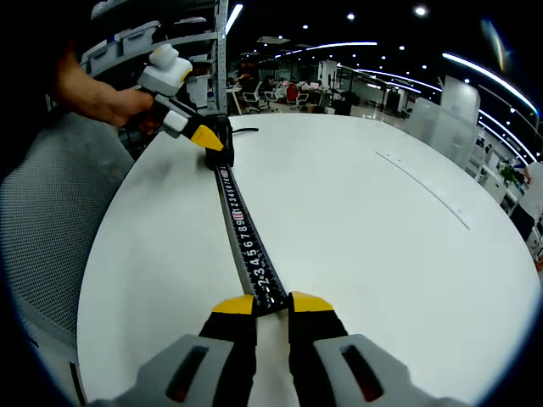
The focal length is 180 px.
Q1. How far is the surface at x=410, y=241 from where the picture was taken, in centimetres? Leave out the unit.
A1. 17.4

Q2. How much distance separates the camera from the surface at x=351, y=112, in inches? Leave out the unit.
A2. 173.1

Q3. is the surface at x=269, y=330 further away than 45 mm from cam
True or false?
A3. true

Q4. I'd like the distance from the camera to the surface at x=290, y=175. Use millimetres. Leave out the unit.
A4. 273

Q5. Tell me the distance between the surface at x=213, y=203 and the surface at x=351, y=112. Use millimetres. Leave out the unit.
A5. 5581

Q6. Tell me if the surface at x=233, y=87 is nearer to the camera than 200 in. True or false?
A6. true

